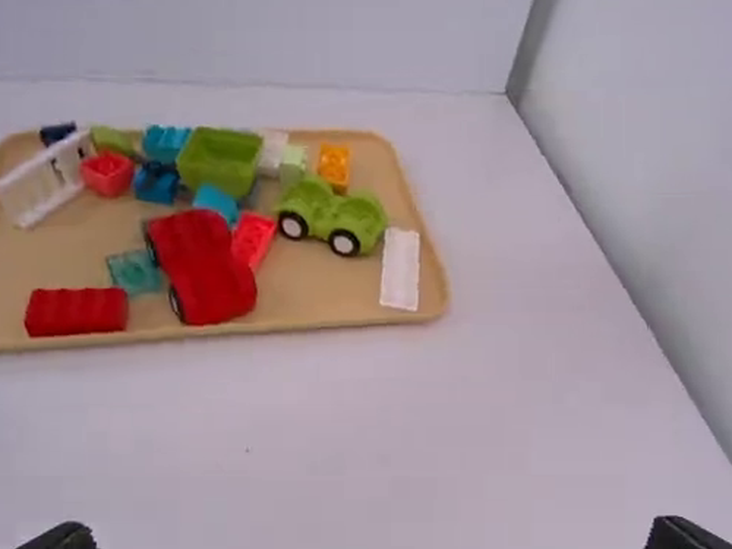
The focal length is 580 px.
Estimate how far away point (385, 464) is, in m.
0.382
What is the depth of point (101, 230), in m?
0.484
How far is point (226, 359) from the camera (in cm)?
41.9
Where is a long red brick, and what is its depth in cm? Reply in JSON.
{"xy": [76, 312], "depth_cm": 40.0}
